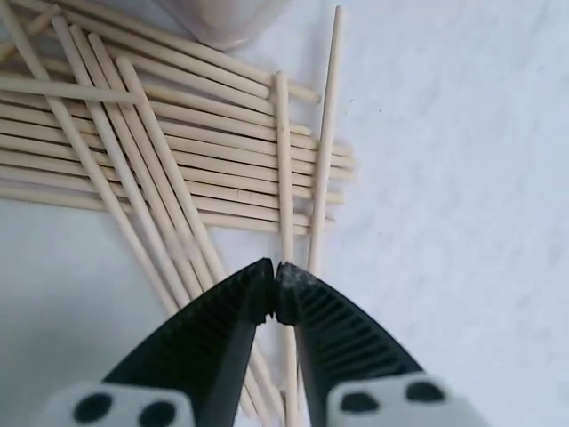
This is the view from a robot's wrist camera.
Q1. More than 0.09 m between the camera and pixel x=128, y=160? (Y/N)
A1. Y

